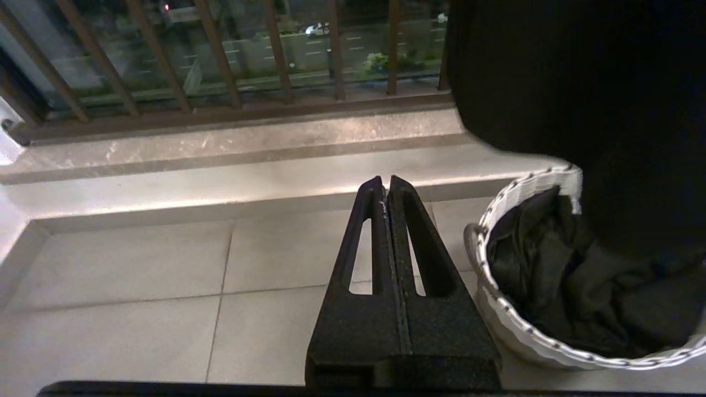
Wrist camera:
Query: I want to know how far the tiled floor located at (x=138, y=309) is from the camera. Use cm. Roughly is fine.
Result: Roughly 94 centimeters.
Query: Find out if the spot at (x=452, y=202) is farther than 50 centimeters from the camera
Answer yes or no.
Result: Yes.
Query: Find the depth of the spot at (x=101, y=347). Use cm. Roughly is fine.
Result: Roughly 89 centimeters.
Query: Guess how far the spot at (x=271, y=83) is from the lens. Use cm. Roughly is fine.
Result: Roughly 89 centimeters.
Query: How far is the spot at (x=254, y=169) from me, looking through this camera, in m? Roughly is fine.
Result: Roughly 0.96 meters.
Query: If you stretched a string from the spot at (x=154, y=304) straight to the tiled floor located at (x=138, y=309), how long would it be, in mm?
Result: Roughly 41 millimeters.
